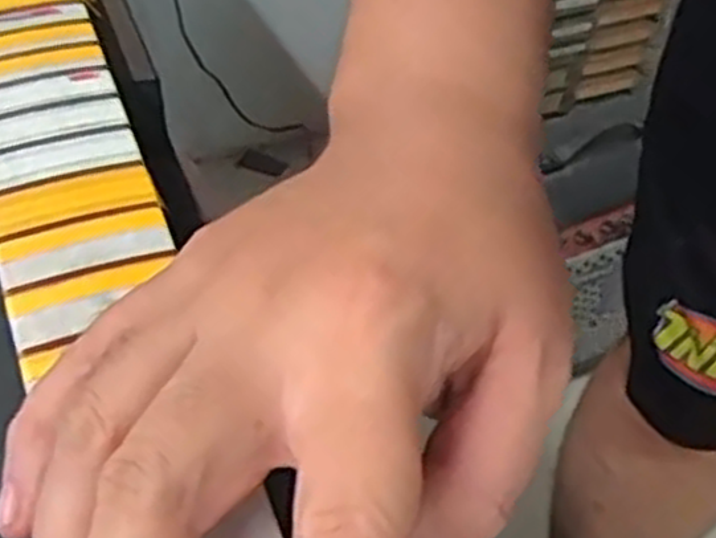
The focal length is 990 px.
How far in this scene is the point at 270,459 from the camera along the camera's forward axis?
8.23 inches

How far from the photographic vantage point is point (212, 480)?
199mm

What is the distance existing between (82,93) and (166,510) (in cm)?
18.5

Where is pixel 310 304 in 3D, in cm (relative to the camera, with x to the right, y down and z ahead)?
(-1.1, 0.8, 21.6)

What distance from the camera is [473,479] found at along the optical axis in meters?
0.228

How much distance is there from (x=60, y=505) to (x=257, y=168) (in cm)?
138.2

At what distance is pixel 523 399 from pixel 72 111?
180 millimetres

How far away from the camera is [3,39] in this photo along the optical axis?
34.8 cm

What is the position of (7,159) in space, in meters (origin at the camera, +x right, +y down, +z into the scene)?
(-0.111, -0.035, 0.304)

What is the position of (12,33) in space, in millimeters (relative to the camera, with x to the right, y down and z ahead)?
(-126, -86, 350)

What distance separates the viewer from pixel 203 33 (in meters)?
1.373

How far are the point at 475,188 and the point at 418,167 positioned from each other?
0.59 inches

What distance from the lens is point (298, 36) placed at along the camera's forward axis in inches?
61.40

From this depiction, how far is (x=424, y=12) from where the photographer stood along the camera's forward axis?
298mm

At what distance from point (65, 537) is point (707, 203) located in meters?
0.464

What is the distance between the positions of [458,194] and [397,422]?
66mm

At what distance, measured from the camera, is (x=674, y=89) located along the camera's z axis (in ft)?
1.916

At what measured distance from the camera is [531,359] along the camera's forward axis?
0.767 ft
